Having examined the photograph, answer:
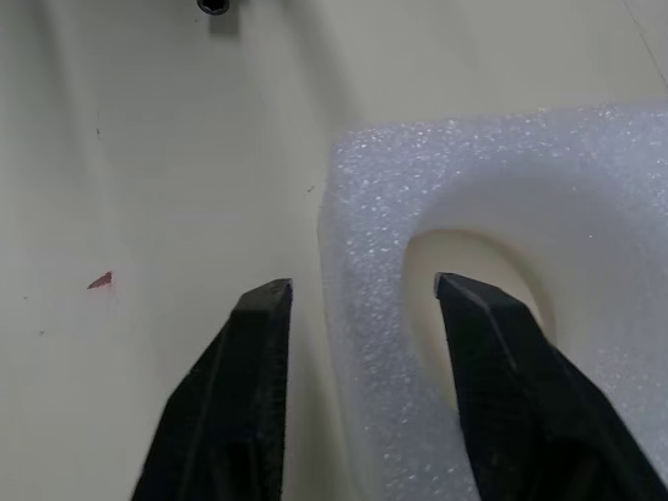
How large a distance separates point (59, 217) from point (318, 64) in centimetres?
10.3

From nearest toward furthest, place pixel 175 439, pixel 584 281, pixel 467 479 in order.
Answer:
pixel 175 439 < pixel 467 479 < pixel 584 281

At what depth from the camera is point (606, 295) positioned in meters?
0.119

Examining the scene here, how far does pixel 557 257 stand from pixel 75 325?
12.8 cm

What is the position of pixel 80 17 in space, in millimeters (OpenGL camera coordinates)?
(-84, 77, -156)

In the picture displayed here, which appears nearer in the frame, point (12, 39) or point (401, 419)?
point (401, 419)

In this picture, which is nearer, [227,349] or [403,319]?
[227,349]

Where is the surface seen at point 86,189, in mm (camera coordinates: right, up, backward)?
(-74, 18, -141)

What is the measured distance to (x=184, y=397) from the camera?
0.064 m

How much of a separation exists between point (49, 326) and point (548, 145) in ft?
0.456

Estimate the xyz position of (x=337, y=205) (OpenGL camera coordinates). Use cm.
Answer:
(0.1, 1.1, -11.3)

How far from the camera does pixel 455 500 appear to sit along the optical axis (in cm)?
8.2

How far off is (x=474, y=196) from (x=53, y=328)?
117 mm

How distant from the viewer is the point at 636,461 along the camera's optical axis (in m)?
0.060

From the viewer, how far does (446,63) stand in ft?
0.624

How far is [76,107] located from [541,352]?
0.483 ft

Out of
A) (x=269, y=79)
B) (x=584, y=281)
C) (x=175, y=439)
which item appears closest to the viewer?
(x=175, y=439)

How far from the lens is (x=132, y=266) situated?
138 millimetres

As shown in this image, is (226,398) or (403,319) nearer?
(226,398)

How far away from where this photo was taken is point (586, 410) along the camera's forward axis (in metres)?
0.062

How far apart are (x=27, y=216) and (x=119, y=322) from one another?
0.041 metres

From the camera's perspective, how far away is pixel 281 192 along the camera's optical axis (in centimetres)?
15.6

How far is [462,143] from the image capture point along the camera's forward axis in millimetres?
120
